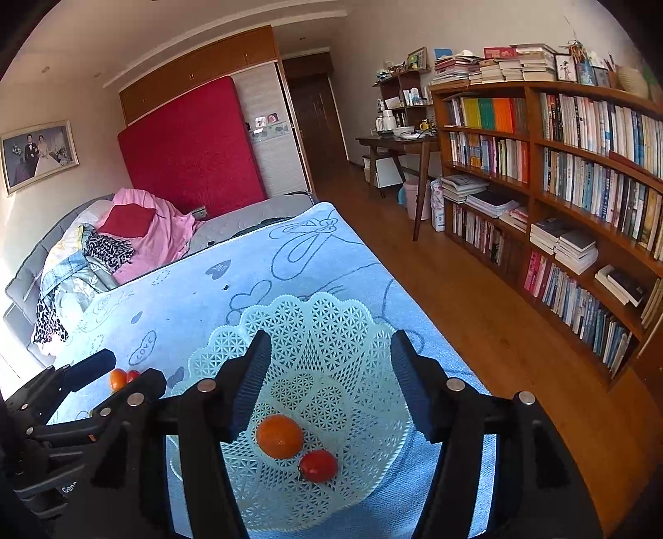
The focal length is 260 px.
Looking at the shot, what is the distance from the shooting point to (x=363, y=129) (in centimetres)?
367.8

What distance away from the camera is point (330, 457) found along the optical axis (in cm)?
14.9

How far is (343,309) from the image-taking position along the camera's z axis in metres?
0.230

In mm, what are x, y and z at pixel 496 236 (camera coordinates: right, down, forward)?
(1017, -214, 1292)

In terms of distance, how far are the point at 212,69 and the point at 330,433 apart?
3.830 metres

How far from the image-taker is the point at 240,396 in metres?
0.073

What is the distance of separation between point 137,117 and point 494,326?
4503 millimetres

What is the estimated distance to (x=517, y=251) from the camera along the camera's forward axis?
1.125m

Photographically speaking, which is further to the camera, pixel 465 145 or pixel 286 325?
pixel 465 145

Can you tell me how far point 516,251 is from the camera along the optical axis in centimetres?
113.5

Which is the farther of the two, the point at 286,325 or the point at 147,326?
the point at 147,326

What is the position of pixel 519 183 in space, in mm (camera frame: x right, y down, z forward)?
(958, -444, 958)

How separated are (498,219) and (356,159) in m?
3.960

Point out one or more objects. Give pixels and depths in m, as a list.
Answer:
- basket (332, 332): 0.240 m

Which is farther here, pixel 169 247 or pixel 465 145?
pixel 169 247

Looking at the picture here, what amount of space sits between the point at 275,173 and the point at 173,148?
1.443m

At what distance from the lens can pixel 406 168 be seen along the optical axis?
2604 mm

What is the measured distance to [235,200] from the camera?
2935 millimetres
